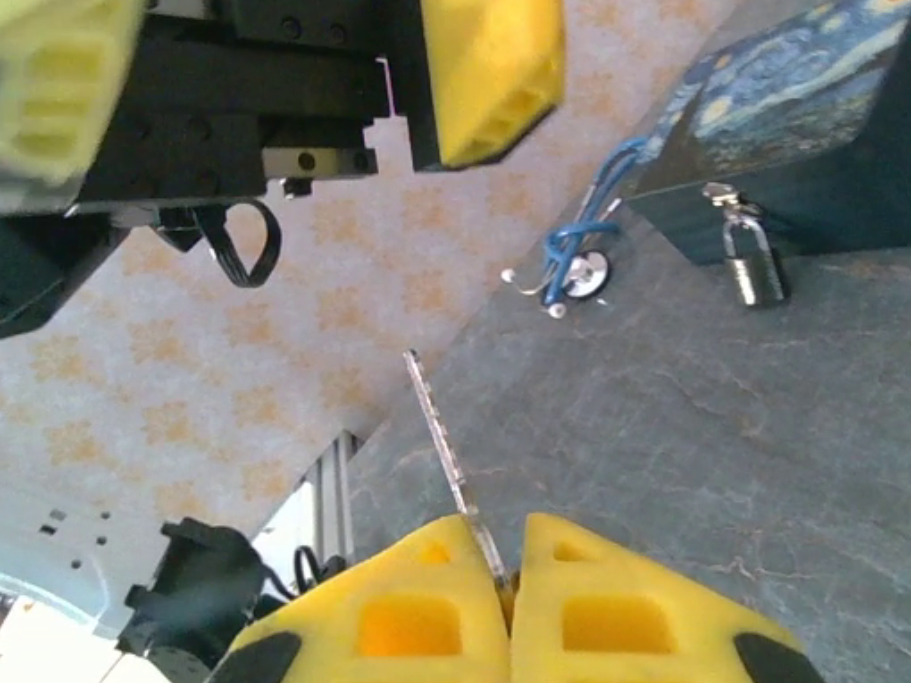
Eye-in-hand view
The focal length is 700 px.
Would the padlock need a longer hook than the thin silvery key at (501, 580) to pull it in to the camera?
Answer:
Yes.
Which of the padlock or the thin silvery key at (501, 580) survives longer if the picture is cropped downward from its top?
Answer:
The thin silvery key.
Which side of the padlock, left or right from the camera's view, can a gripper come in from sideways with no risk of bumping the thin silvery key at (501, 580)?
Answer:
Right.
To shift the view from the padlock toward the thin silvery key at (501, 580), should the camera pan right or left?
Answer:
Left.
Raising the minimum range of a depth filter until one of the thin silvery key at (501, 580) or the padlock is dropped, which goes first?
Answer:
The thin silvery key.
